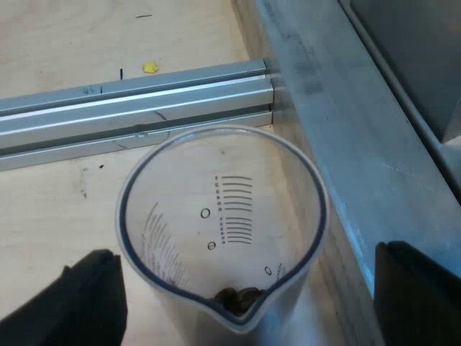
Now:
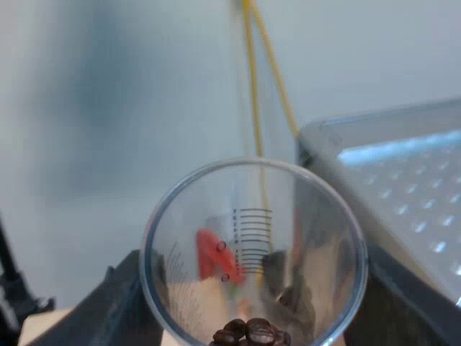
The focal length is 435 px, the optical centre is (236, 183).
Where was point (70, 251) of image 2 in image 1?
out of view
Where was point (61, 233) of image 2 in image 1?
out of view
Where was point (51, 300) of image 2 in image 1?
out of view
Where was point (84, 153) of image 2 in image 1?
out of view
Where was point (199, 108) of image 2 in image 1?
out of view
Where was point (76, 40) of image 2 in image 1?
out of view
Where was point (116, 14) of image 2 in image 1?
out of view
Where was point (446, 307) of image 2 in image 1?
on the gripper
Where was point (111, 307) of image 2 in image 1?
on the gripper
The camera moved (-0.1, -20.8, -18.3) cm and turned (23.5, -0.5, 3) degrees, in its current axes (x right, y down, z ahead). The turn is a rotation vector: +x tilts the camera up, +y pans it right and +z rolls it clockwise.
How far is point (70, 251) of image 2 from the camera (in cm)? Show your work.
In image 1: out of view, so can't triangulate
Depth: about 115.1 cm
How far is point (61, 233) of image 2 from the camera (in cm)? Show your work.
In image 1: out of view, so can't triangulate
Depth: about 112.0 cm
